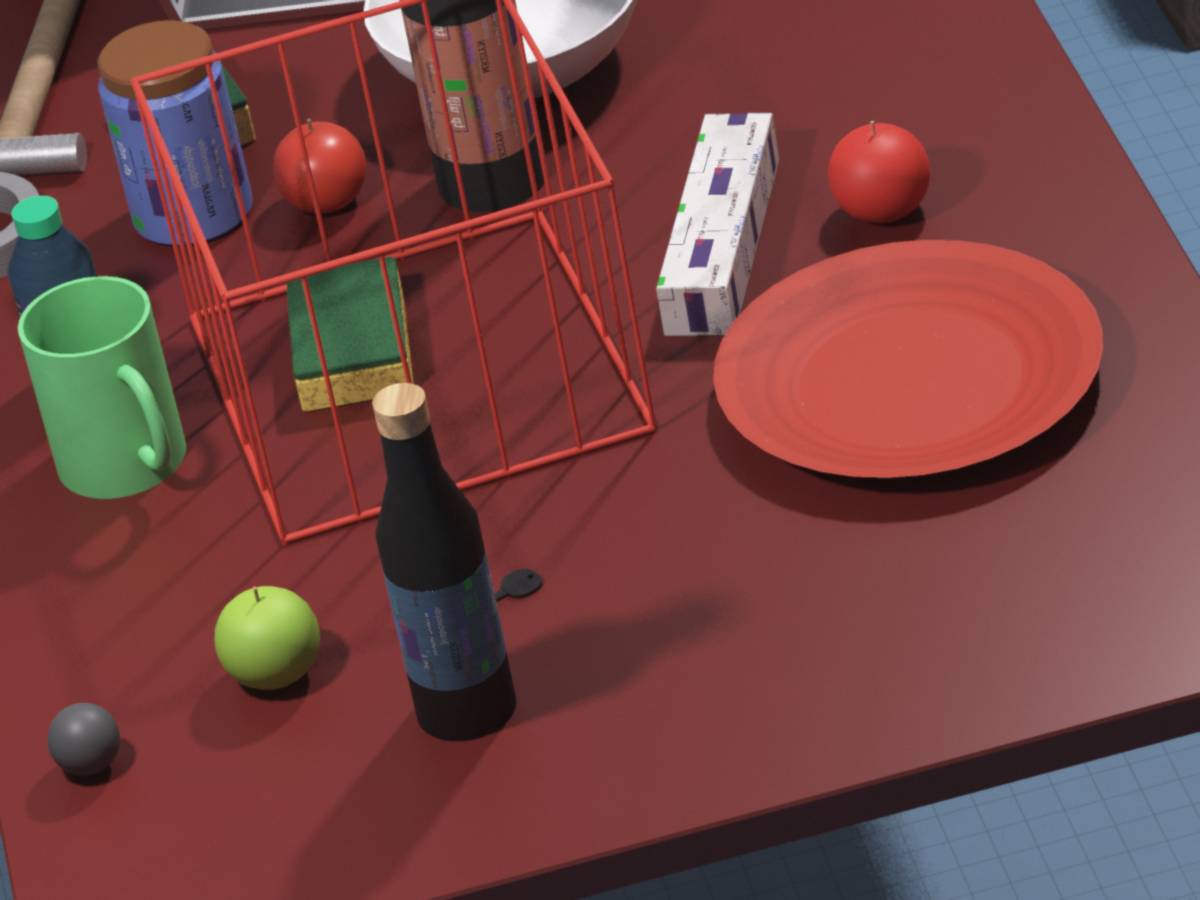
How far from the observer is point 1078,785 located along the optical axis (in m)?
3.63

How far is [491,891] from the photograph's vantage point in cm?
263.9

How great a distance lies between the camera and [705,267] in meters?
3.01

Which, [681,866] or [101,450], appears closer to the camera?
[681,866]

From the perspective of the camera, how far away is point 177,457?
298.7cm

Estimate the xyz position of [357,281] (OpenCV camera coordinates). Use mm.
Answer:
(-159, -111, 3066)

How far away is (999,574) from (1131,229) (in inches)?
13.88

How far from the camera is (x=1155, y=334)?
294.7 centimetres

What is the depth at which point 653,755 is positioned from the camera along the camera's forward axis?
2.70 meters

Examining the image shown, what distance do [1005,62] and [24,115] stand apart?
2.275ft

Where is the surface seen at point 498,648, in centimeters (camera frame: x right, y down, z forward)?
(-5.9, 11.6, 271.7)

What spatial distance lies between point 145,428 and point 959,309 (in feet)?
1.72

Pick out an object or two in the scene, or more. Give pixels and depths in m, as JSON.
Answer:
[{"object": "key", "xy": [519, 584], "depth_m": 2.839}, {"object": "ball", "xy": [83, 739], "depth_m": 2.734}]

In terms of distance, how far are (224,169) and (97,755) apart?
0.56m

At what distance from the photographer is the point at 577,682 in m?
2.76

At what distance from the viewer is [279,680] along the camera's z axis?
109.26 inches

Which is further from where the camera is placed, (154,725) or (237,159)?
(237,159)

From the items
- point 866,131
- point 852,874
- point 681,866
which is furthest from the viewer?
point 852,874
